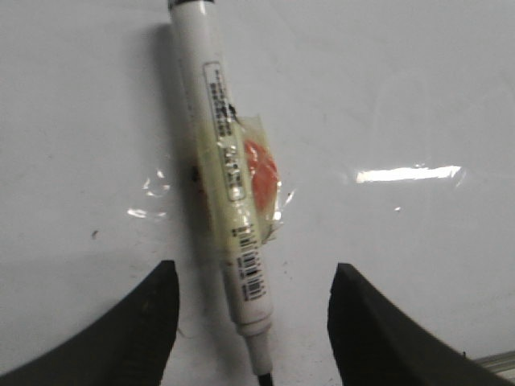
How much lateral travel brings the tool tip in line with the marker seen at (213, 121) (centimetres)? Answer in a sentence.
The arm's lateral step to align the jaws with the marker seen at (213, 121) is 1.4 cm left.
Depth estimate for the marker seen at (213, 121), please. [centimetres] Answer in a sentence.
The z-distance from the camera to the marker seen at (213, 121) is 12.9 cm.
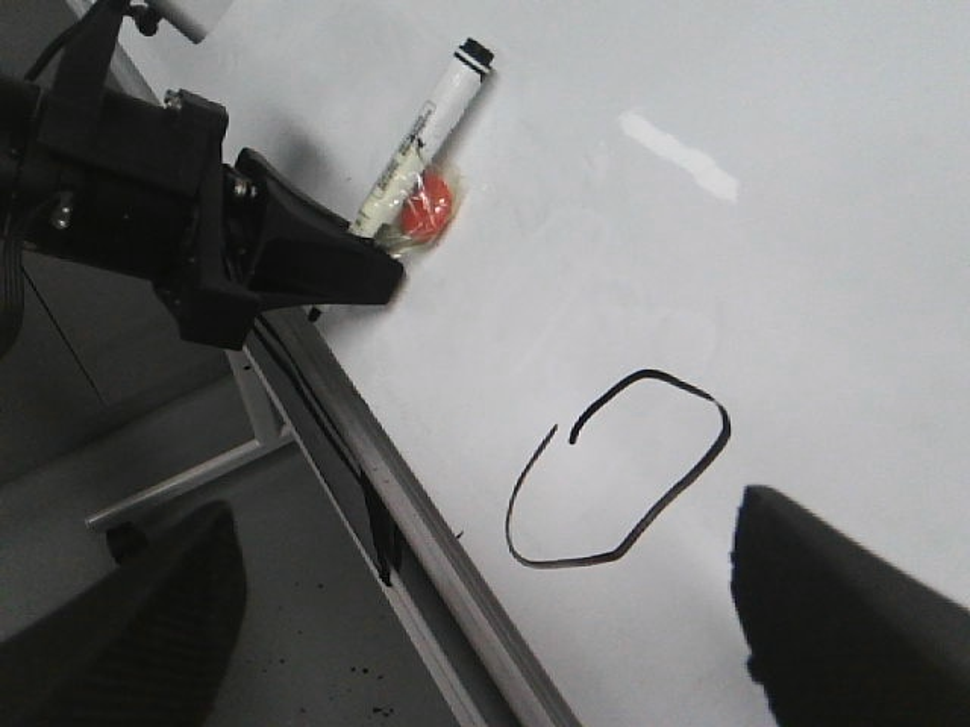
How much lateral travel brings the tool tip in line with the marker seen at (470, 67) (centimetres)? Answer in a sentence.
The arm's lateral step to align the jaws with the marker seen at (470, 67) is 0.6 cm left.
Depth estimate for the marker seen at (470, 67), please. [centimetres] Answer in a sentence.
The z-distance from the camera to the marker seen at (470, 67) is 29.0 cm.
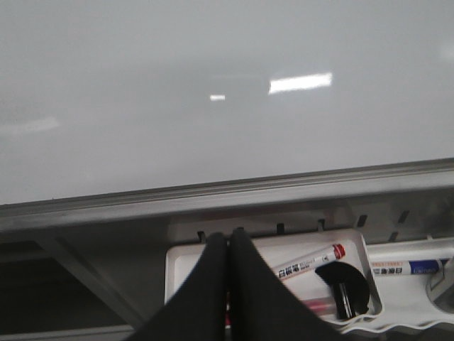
How much lateral travel brings the tool tip in line with the white tray seen at (277, 250) (centimetres)? Answer in a sentence.
The arm's lateral step to align the jaws with the white tray seen at (277, 250) is 5.1 cm right.
Depth estimate for the white tray seen at (277, 250), please. [centimetres] Answer in a sentence.
The z-distance from the camera to the white tray seen at (277, 250) is 35.7 cm.
